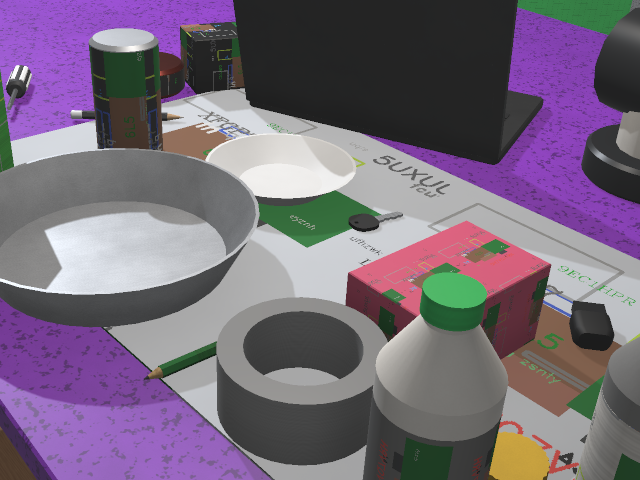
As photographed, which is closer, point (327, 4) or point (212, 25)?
point (327, 4)

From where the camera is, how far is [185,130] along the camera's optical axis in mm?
931

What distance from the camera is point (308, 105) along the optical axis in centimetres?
95.9

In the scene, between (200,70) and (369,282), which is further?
(200,70)

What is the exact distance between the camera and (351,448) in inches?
20.23

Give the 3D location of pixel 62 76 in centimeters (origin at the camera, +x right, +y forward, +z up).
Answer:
(-32.5, 106.2, 20.6)

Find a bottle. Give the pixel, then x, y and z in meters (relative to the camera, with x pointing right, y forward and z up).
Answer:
[437,390], at (0.054, 0.390, -0.070)

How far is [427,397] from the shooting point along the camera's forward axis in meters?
0.391

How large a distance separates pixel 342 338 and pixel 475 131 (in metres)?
0.392

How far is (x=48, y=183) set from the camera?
74.8cm

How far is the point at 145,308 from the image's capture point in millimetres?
605

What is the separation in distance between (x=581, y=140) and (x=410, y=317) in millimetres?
527

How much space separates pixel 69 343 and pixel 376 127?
45.8cm

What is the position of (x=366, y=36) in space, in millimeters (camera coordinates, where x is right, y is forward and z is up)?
(48, 863, 209)

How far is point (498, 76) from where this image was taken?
822mm

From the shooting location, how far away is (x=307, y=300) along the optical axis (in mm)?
573

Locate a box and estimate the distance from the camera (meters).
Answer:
(211, 57), 1.016 meters

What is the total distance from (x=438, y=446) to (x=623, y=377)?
0.345 feet

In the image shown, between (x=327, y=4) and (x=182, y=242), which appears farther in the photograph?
(x=327, y=4)
